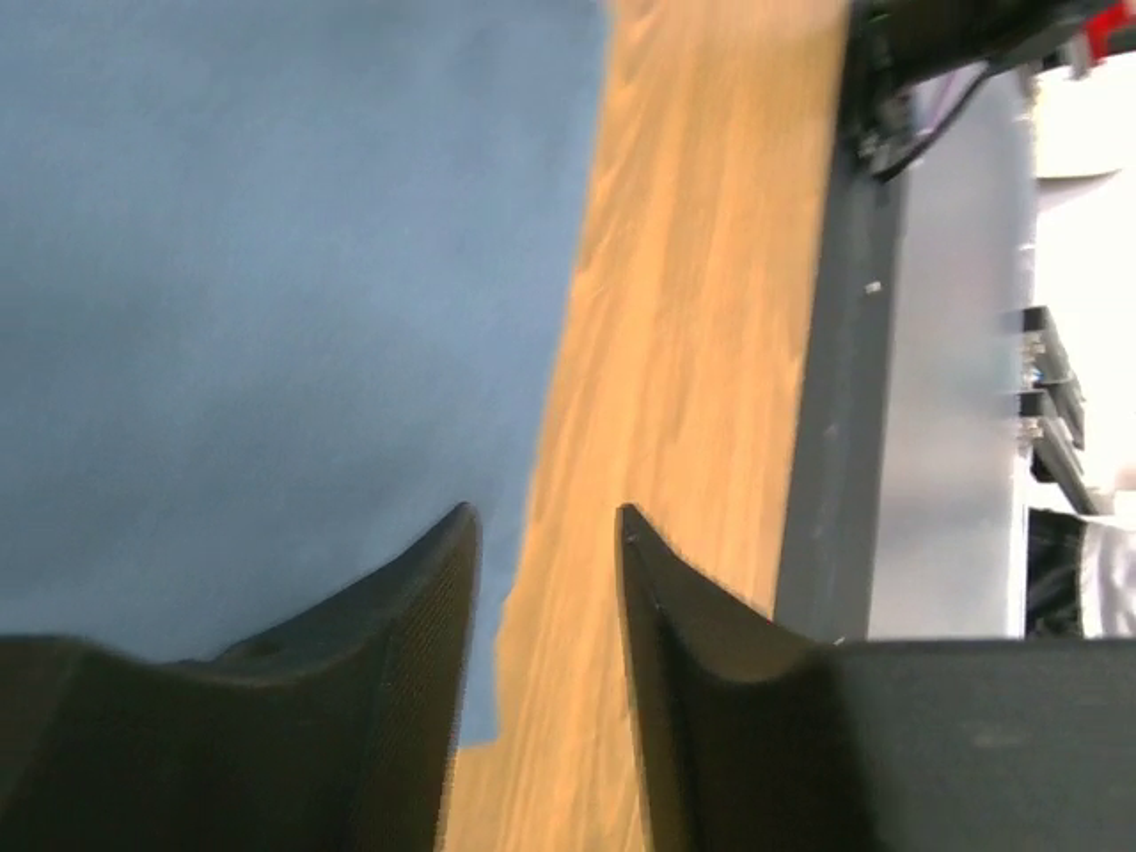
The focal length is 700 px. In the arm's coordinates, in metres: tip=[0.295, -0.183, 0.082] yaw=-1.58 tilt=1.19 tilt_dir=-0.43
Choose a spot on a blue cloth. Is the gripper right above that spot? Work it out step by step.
Blue cloth: pixel (290, 217)
Going straight down, the gripper lands at: (376, 514)
Error right in the picture ≈ -0.031 m
Error up in the picture ≈ 0.080 m
Picture right, in the arm's axes = (cos(yaw), sin(yaw)) = (cos(-1.58), sin(-1.58)) = (-0.009, -1.000)
Picture up, in the arm's axes = (-sin(yaw), cos(yaw)) = (1.000, -0.009)
Move = error right * picture right + error up * picture up = -0.031 * (-0.009, -1.000) + 0.080 * (1.000, -0.009) = (0.080, 0.030) m
New position = tip + move = (0.295, -0.183) + (0.080, 0.030) = (0.375, -0.153) m
Distance to move = sqrt(0.080^2 + 0.030^2) = 0.085 m
Lined up (within 0.02 m)? 0.085 >= 0.02, so no
